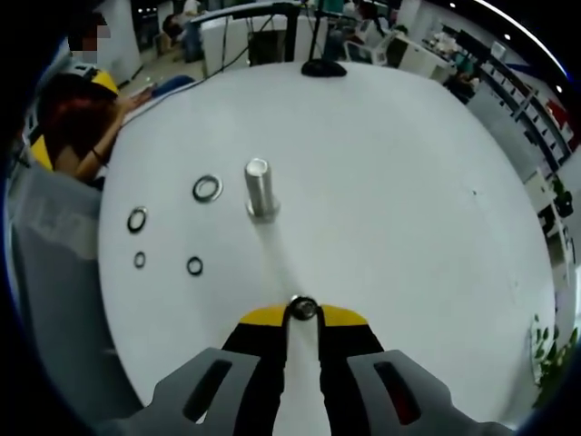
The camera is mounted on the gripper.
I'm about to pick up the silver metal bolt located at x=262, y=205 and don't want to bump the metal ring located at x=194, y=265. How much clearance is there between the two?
65 mm
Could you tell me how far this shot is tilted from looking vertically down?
25 degrees
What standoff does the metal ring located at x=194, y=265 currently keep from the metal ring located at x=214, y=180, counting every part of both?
60 mm
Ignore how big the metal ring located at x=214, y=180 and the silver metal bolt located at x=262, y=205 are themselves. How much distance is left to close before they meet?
36 mm
